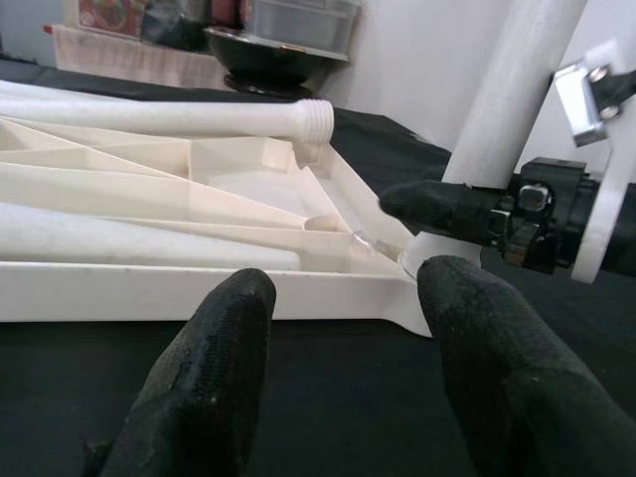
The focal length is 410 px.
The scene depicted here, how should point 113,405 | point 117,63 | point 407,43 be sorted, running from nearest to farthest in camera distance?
point 113,405, point 407,43, point 117,63

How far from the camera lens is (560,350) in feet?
0.206

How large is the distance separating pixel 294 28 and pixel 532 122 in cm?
86.7

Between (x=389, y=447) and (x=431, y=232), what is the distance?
0.120m

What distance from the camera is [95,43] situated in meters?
1.089

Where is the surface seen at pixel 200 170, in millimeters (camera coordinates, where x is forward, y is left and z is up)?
(416, 118, 68)

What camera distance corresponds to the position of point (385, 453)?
193 millimetres

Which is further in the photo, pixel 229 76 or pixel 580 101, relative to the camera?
pixel 229 76

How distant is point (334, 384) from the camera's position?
0.740 feet

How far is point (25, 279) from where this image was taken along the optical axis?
20.1cm

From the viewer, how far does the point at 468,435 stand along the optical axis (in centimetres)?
7.2

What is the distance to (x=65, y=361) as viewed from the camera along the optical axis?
0.662 ft

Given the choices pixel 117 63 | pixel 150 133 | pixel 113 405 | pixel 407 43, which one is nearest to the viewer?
pixel 113 405

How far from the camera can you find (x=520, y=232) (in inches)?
8.39

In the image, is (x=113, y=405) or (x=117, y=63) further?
(x=117, y=63)

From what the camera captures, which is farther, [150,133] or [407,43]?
[407,43]

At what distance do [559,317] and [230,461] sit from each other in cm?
36.1

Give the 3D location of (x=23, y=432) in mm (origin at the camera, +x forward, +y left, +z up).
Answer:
(173, 122, -81)

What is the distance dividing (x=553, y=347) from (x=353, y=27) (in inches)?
45.65

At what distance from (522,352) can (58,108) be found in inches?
18.12

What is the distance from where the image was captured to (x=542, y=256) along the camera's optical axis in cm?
21.4

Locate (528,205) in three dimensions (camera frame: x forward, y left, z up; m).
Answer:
(0.212, -0.109, 0.017)
